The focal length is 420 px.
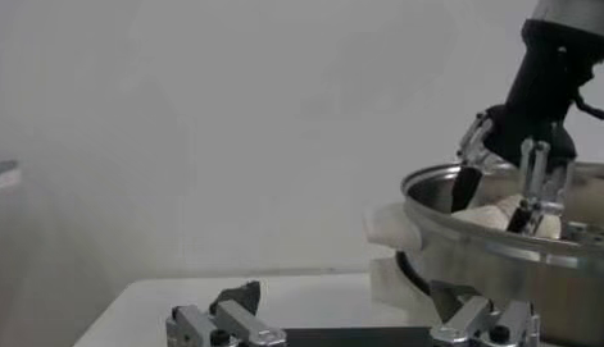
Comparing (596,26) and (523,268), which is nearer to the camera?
(523,268)

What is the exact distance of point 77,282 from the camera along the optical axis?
29.07 inches

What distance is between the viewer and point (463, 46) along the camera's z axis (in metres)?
0.63

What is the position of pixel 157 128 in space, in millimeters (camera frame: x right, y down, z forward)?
(-226, -70, 676)

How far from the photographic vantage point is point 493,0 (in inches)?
24.32

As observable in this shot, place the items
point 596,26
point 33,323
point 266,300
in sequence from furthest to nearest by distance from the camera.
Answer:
1. point 33,323
2. point 266,300
3. point 596,26

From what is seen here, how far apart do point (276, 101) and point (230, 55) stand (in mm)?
96

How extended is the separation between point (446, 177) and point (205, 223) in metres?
0.41

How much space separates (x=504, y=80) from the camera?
0.64m

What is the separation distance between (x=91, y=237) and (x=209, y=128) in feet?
0.91

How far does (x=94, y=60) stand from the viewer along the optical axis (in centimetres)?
65.6

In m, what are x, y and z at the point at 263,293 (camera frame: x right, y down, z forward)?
(-0.059, 0.188, 0.654)

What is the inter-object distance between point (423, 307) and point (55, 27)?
2.122ft

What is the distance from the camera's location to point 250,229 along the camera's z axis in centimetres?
70.8

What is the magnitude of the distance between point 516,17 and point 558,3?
0.36 meters

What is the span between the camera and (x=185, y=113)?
0.67 m

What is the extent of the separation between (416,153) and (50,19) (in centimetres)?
58.7

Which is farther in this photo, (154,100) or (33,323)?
(33,323)

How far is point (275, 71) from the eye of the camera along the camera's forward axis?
65.0 centimetres

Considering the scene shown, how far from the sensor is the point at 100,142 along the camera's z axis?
68.4 centimetres

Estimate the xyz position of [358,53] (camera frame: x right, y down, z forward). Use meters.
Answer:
(0.086, -0.181, 0.640)

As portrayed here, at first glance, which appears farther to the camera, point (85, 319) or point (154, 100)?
point (85, 319)

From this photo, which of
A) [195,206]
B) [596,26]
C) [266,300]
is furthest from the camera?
[195,206]
